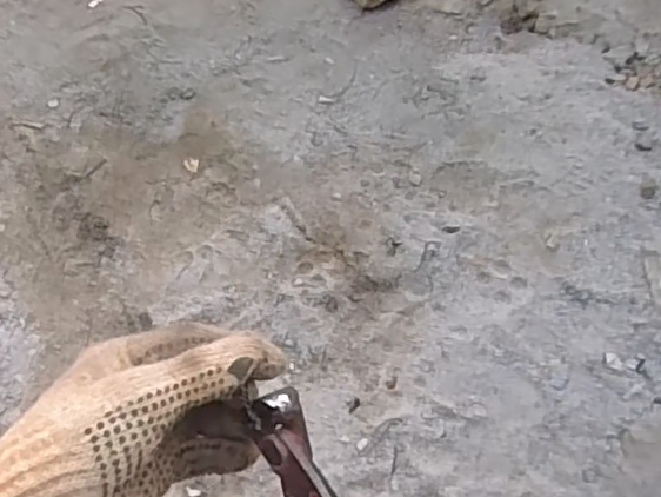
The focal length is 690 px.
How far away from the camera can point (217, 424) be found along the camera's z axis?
357 mm

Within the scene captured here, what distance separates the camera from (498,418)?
73.3cm

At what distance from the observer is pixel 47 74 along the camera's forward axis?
0.97 meters

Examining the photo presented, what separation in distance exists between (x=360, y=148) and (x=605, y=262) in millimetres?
330

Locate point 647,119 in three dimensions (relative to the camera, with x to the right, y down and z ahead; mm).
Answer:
(419, -171, 940)

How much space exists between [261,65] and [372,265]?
384 millimetres

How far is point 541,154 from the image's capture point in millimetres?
909

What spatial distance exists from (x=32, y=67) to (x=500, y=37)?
0.70 m

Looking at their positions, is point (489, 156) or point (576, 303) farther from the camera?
point (489, 156)

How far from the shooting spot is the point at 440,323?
2.589 feet

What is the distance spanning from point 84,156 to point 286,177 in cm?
27.7

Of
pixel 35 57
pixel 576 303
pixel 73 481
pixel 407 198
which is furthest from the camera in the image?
pixel 35 57

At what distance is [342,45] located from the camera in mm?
1039

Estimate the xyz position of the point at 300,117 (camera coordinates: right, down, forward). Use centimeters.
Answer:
(-4.2, -18.3, 95.4)

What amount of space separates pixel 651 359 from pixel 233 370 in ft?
1.88

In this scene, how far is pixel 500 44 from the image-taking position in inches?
40.93

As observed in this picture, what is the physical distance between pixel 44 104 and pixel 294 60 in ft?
1.21

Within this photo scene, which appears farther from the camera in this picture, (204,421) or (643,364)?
(643,364)

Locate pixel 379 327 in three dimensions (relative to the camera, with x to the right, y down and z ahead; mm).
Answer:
(55, 90, 786)

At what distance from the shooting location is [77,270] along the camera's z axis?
2.635ft

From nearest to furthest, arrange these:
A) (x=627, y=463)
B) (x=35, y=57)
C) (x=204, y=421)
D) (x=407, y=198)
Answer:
(x=204, y=421) < (x=627, y=463) < (x=407, y=198) < (x=35, y=57)

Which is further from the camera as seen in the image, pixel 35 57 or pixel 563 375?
pixel 35 57

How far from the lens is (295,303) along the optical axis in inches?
31.08
